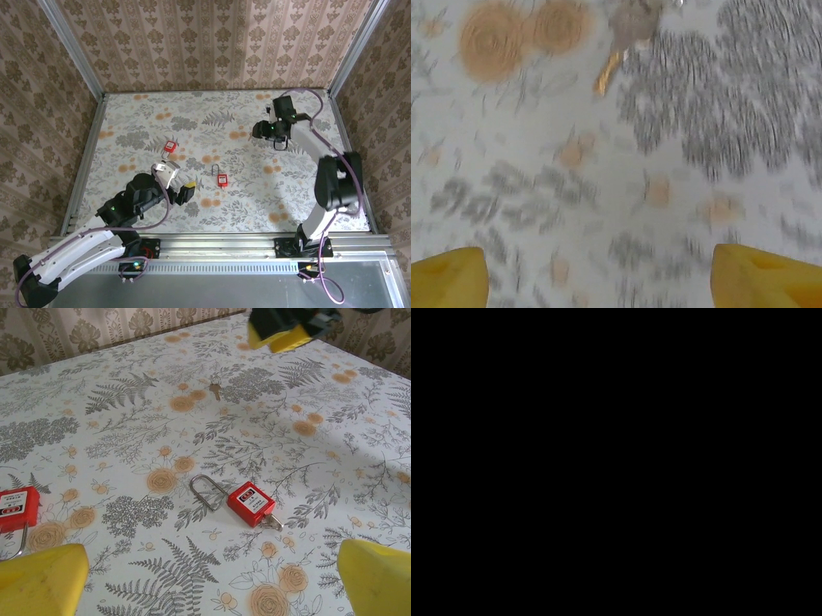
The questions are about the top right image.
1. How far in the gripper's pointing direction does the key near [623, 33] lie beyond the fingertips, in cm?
The key near [623, 33]: 12.8 cm.
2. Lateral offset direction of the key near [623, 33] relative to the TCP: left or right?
The answer is right.
